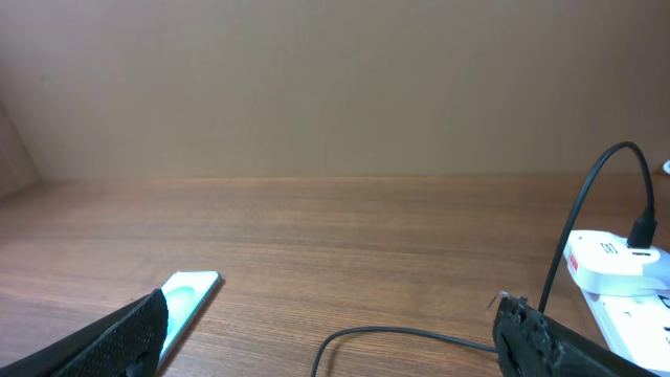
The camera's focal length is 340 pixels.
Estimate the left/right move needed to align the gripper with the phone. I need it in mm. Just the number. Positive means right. -168
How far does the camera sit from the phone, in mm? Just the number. 397
